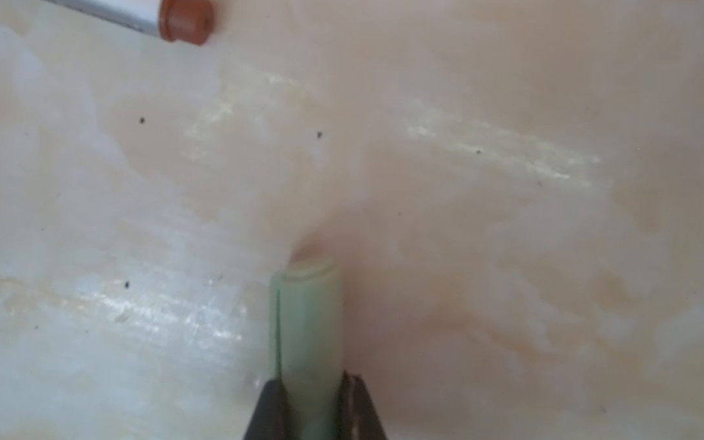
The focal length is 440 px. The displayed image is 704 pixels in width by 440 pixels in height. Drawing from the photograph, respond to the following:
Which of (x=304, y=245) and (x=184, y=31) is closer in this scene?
(x=184, y=31)

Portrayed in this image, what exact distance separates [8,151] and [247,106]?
0.192ft

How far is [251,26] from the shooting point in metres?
0.086

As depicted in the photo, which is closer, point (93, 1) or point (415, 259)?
point (93, 1)

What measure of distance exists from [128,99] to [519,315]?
97 millimetres

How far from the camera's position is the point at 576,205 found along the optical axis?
0.317 feet

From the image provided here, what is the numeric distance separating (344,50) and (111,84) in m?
0.052

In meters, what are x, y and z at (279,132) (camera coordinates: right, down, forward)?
(-0.016, -0.018, 0.092)

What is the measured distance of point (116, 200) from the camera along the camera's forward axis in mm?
97

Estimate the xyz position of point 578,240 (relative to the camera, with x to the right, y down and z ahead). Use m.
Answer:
(0.047, 0.003, 0.099)

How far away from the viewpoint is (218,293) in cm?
10.3

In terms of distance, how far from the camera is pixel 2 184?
3.77 inches

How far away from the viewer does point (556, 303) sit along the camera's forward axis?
0.336 ft

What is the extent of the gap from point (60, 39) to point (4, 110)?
2.1 centimetres

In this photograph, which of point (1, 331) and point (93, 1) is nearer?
point (93, 1)

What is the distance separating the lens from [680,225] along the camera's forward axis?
0.098 metres

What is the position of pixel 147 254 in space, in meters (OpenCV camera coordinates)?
(-0.049, 0.007, 0.100)

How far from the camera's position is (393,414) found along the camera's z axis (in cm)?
11.1

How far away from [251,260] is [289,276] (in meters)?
0.010

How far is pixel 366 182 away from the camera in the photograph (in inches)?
3.75

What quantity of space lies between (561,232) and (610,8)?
0.043 meters
